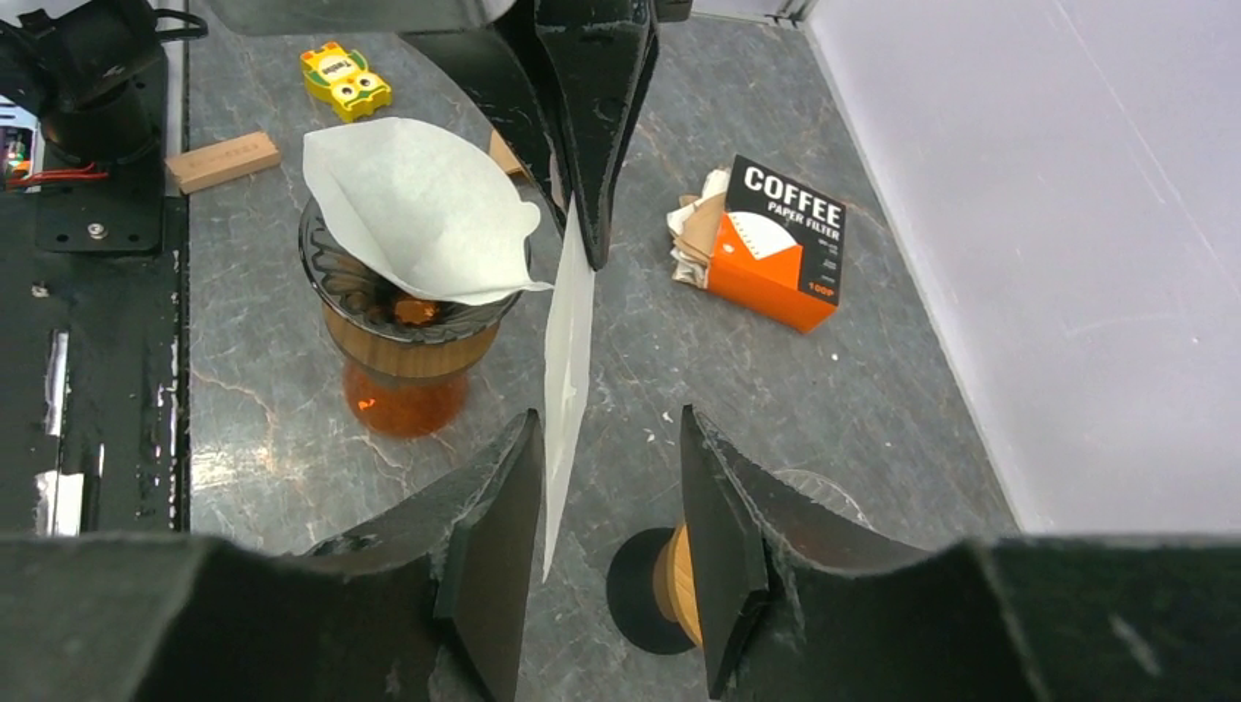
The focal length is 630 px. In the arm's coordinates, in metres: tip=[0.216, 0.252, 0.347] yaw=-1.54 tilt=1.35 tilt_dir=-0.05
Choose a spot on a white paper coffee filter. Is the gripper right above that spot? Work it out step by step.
White paper coffee filter: at (428, 215)
Going straight down, the gripper lands at: (451, 576)
Offset right in the image ~ -0.050 m
Offset up in the image ~ 0.158 m
Image right, in the arm's axes = (cos(yaw), sin(yaw)) = (cos(-1.54), sin(-1.54)) = (0.031, -1.000)
Image up, in the arm's axes = (-sin(yaw), cos(yaw)) = (1.000, 0.031)
Move = offset right * image right + offset up * image up = -0.050 * (0.031, -1.000) + 0.158 * (1.000, 0.031) = (0.156, 0.055) m
Target = tip + move = (0.216, 0.252) + (0.156, 0.055) = (0.372, 0.307) m
Length of the move = sqrt(0.156**2 + 0.055**2) = 0.165 m
Lined up (within 0.02 m)? 0.165 >= 0.02, so no
